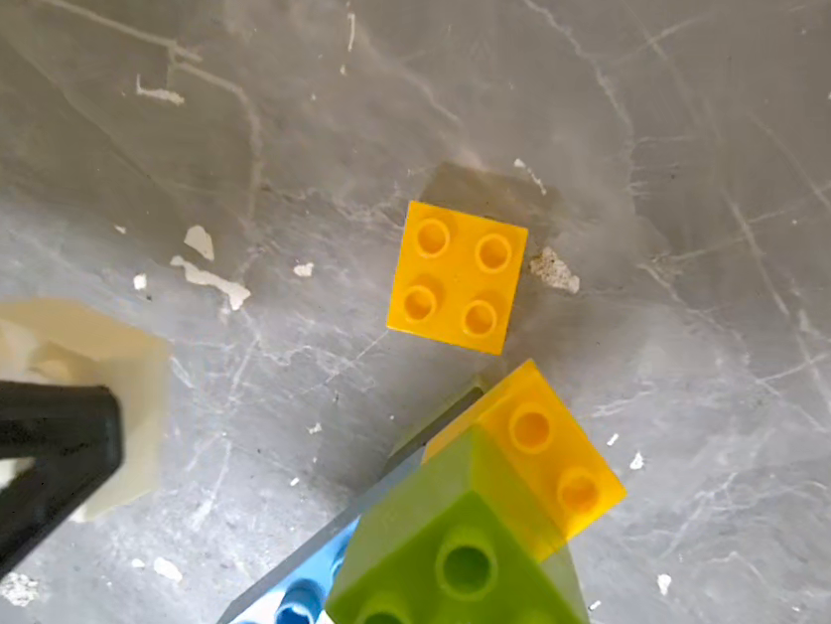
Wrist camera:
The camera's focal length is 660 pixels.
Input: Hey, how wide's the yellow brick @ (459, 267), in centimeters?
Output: 3.1
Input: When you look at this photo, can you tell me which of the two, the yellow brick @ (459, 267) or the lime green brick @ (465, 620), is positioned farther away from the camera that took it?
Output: yellow brick
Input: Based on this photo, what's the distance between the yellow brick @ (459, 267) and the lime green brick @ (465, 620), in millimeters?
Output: 95
